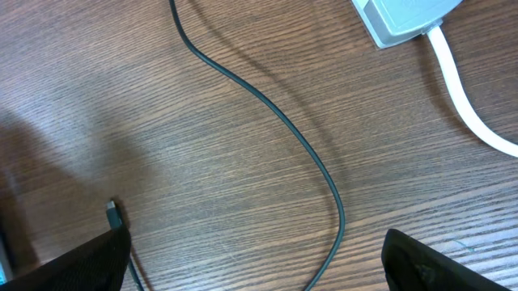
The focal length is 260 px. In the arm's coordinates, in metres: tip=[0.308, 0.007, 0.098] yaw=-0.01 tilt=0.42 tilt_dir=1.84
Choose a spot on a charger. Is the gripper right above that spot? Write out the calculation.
Charger: pixel (398, 19)
Going straight down, the gripper lands at: (274, 185)
Error right in the picture ~ 0.079 m
Error up in the picture ~ 0.114 m
Picture right, in the arm's axes = (cos(yaw), sin(yaw)) = (cos(-0.01), sin(-0.01)) = (1.000, -0.010)
Picture up, in the arm's axes = (-sin(yaw), cos(yaw)) = (0.010, 1.000)
Move = error right * picture right + error up * picture up = 0.079 * (1.000, -0.010) + 0.114 * (0.010, 1.000) = (0.080, 0.113) m
Goal = tip + move = (0.308, 0.007) + (0.080, 0.113) = (0.388, 0.120) m
Length of the move = sqrt(0.080**2 + 0.113**2) = 0.138 m
Lined up (within 0.02 m)? 0.138 >= 0.02, so no
